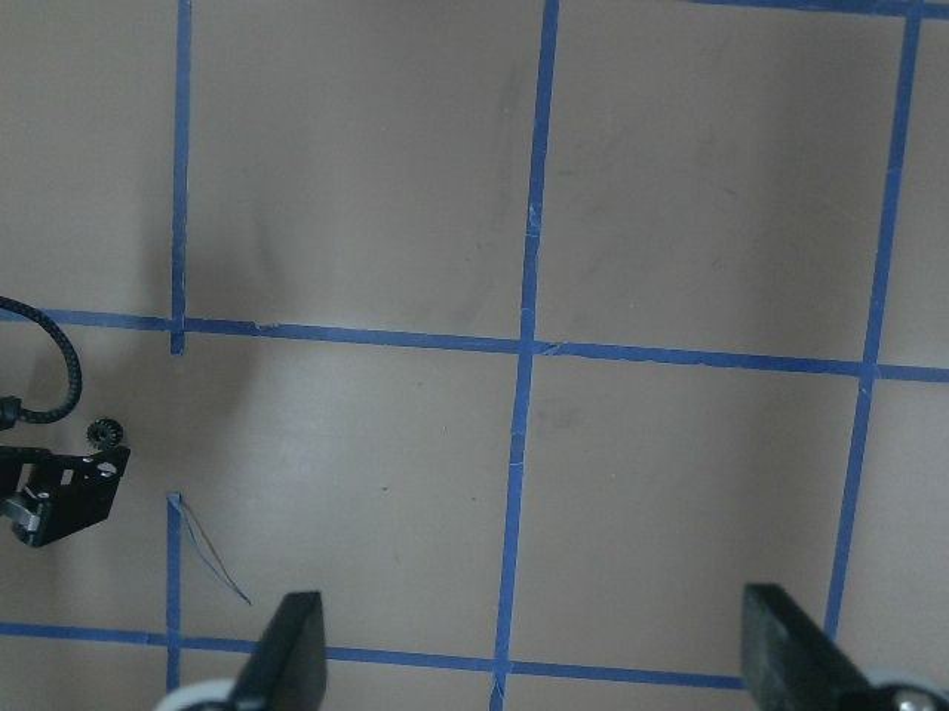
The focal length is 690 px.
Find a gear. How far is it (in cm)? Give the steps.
Position in the image: (104, 433)
Endpoints: (88, 442), (120, 426)
Span in the image = √((120 − 88)² + (442 − 426)²) = 36 px
True span ≈ 2.6 cm
Distance = focal length × true span / span in the image = 690 × 2.6 / 36 = 49.8 cm
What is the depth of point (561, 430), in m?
0.489
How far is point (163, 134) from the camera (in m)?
0.469
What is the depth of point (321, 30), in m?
0.458
